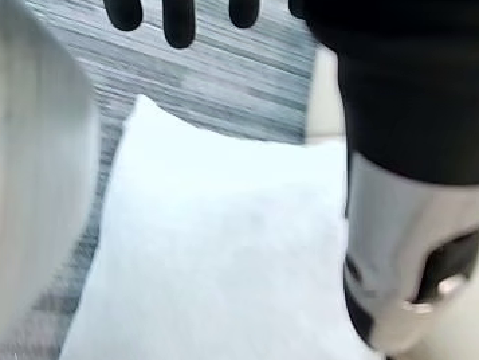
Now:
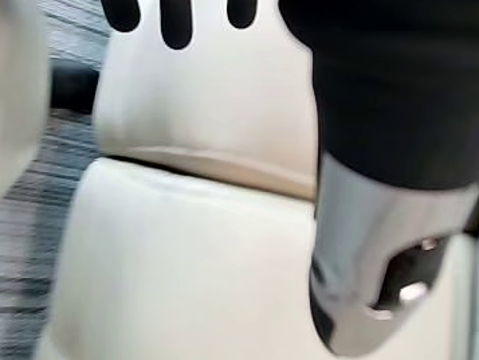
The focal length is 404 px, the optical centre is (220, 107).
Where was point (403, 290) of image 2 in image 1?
on the gripper
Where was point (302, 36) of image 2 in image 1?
on the gripper
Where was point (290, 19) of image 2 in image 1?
on the gripper
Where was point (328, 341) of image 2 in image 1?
on the gripper
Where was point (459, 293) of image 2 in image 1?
out of view
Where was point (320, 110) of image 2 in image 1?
on the gripper
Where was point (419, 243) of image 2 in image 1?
on the gripper
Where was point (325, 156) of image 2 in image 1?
on the gripper
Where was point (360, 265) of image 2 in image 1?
on the gripper
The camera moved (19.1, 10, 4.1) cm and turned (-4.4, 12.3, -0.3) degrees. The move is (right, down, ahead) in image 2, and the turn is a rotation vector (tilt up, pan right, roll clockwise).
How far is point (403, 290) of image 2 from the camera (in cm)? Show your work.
Match in image 1: it moves with the camera, so can't triangulate
Depth ≈ 7.9 cm
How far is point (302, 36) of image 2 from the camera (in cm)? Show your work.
Match in image 1: it moves with the camera, so can't triangulate
Depth ≈ 6.6 cm
